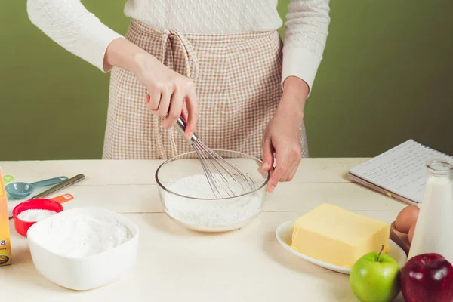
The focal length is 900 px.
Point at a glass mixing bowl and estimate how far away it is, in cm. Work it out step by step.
Position in the image: (195, 192)
Endpoints: (158, 189), (264, 197)
Size in the image = sqrt((264 - 158)^2 + (197 - 189)^2) = 106 px
Real size ≈ 17.2 cm
Depth = focal length * real size / size in the image = 900 * 17.2 / 106 = 146.0 cm
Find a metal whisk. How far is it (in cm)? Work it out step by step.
Position in the image: (217, 167)
Endpoints: (176, 123), (241, 192)
Size in the image = sqrt((241 - 176)^2 + (192 - 123)^2) = 95 px
Real size ≈ 16.7 cm
Depth = focal length * real size / size in the image = 900 * 16.7 / 95 = 158.2 cm
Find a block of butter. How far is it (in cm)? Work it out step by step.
Position in the image: (338, 235)
Endpoints: (293, 232), (388, 238)
Size in the image = sqrt((388 - 293)^2 + (238 - 232)^2) = 95 px
Real size ≈ 14.4 cm
Depth = focal length * real size / size in the image = 900 * 14.4 / 95 = 136.4 cm
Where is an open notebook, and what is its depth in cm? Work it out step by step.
Position in the image: (399, 171)
Endpoints: (351, 180), (452, 158)
Size in the image = sqrt((452 - 351)^2 + (180 - 158)^2) = 103 px
Real size ≈ 18.9 cm
Depth = focal length * real size / size in the image = 900 * 18.9 / 103 = 165.1 cm
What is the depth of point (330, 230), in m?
1.36
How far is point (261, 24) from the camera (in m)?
1.76
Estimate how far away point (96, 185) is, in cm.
162.3
